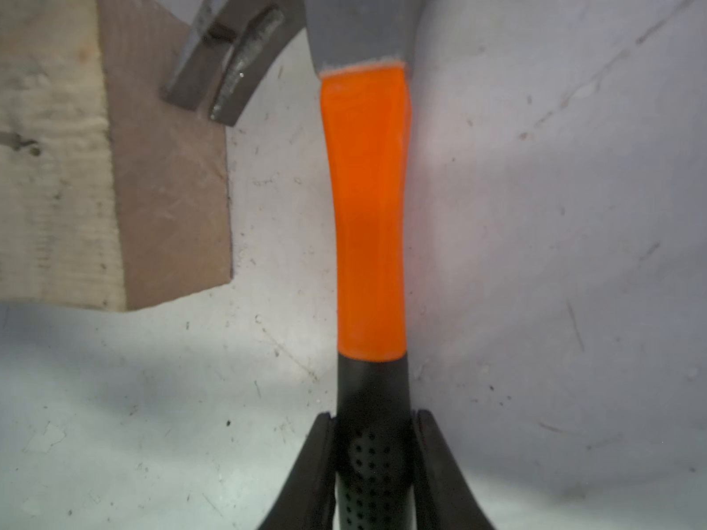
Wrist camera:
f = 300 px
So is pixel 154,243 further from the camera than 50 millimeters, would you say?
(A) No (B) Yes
B

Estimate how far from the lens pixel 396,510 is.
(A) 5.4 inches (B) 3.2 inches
B

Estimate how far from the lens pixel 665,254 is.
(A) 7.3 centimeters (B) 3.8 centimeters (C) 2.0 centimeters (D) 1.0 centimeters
A

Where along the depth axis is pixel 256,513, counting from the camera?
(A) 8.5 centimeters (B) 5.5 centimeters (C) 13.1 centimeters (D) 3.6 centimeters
C

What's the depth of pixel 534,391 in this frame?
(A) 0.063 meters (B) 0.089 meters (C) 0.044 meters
B

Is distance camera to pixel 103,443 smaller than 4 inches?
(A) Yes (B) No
B

